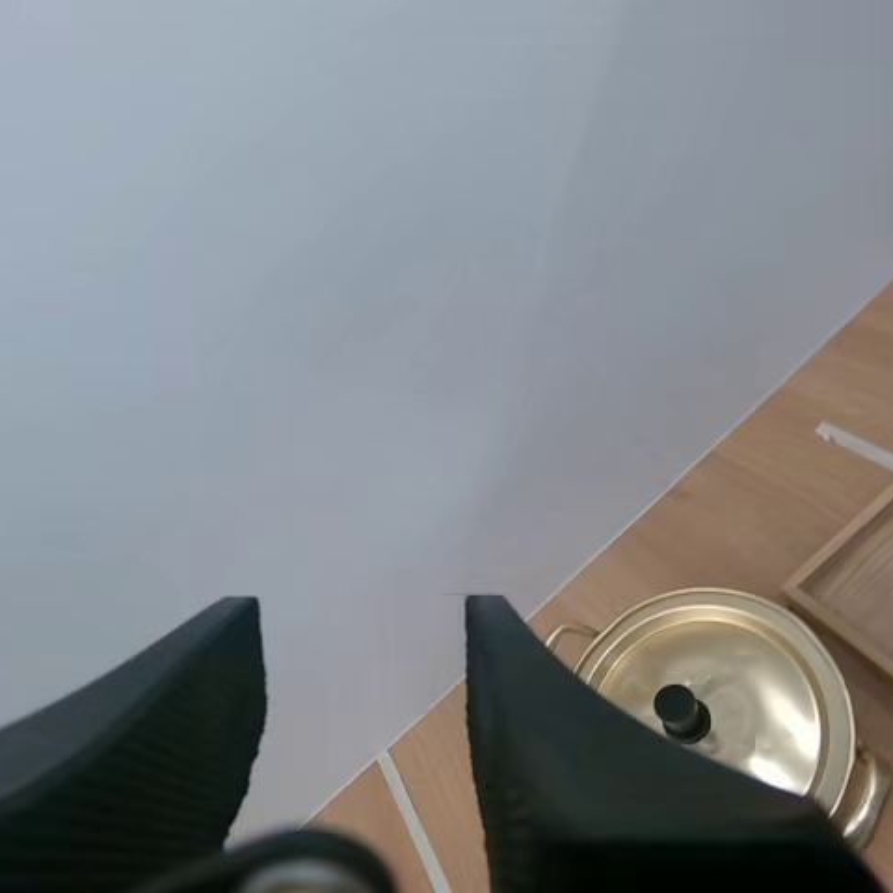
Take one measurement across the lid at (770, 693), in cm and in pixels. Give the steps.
Actual size: about 13.7 cm
Edges: (615, 622), (855, 733)
Size in pixels = sqrt((855 - 615)^2 + (733 - 622)^2) = 264 px
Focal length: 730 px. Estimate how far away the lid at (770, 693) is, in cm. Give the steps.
Distance from the camera = focal length * actual size / size in pixels = 730 * 13.7 / 264 = 37.9 cm
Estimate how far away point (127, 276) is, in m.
0.34
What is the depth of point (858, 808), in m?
0.37
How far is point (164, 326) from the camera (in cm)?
36.1
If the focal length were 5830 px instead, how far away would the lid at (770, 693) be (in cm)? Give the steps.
Distance from the camera = focal length * actual size / size in pixels = 5830 * 13.7 / 264 = 302.5 cm
